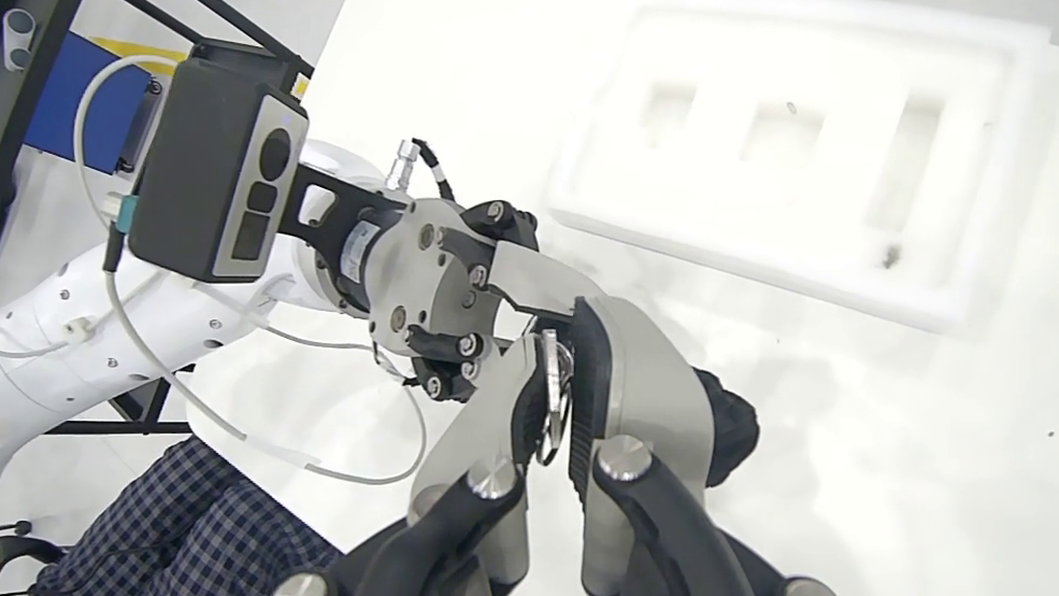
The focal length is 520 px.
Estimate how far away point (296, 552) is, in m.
0.702
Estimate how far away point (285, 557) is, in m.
0.694
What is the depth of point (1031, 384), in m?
0.317
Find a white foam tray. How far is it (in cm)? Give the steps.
Position in the image: (831, 149)
Edges: (607, 69), (1004, 184)
Apparent size = √((1004 − 607)² + (184 − 69)²) = 413 px
True size ≈ 29.9 cm
Depth = focal length × true size / apparent size = 520 × 29.9 / 413 = 37.6 cm
